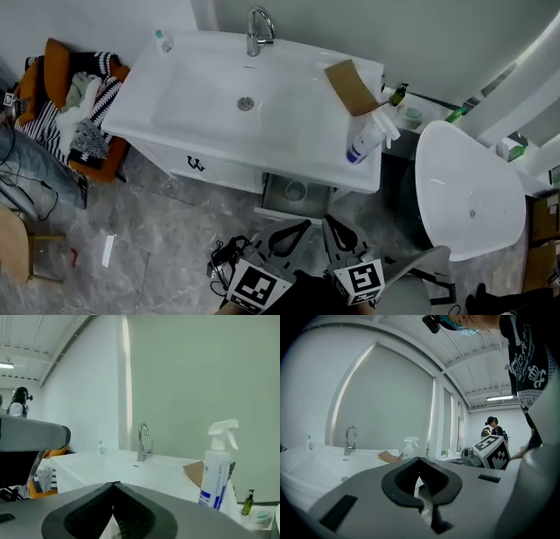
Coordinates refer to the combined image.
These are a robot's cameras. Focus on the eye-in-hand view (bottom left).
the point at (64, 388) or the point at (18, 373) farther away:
The point at (18, 373)
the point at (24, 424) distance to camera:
0.06 meters
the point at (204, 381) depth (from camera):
0.77 meters
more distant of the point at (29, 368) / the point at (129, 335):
The point at (29, 368)
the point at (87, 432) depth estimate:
1.21 meters
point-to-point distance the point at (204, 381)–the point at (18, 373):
4.69 meters
